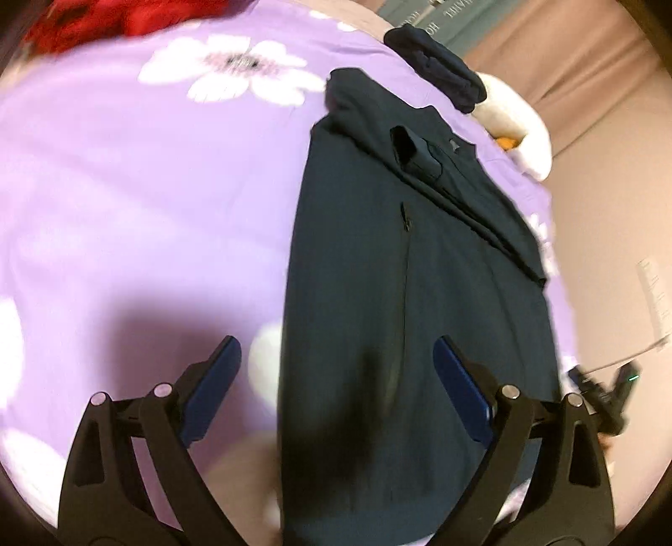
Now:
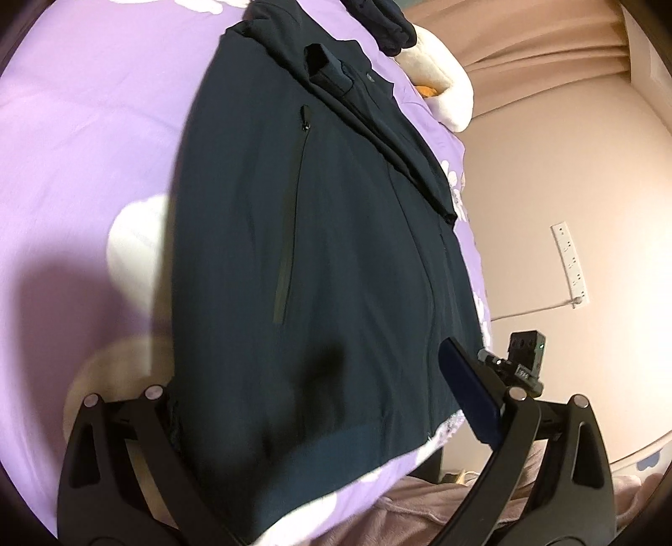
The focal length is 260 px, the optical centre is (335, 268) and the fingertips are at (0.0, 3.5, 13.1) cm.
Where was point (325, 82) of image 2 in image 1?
[417, 171]
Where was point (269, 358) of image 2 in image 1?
[377, 445]
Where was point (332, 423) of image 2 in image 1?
[418, 492]
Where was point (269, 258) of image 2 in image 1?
[383, 362]
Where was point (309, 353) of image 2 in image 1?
[409, 440]
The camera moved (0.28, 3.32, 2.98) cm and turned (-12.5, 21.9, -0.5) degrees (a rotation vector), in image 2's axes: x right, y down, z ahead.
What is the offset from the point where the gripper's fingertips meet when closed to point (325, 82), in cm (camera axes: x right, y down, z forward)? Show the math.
In image 1: (417, 171)
Lens distortion: too large to triangulate
Depth: about 24.0 cm
Right of the camera: about -1.2 cm
Down from the camera: about -21.2 cm
Offset = (right, down, depth) - fingertips = (-1.2, -21.2, 24.0) - (0.0, 3.5, 13.1) = (-1.2, -24.7, 10.9) cm
Between the fingers? no
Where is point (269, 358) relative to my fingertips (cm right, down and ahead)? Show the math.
In image 1: (377, 445)
Lens distortion: too large to triangulate
Depth: about 12.8 cm
Right of the camera: about -3.5 cm
Down from the camera: about 4.8 cm
Offset = (right, down, depth) - fingertips = (-3.5, 4.8, 12.8) - (0.0, 3.5, 13.1) = (-3.5, 1.3, -0.3) cm
Between the fingers? maybe
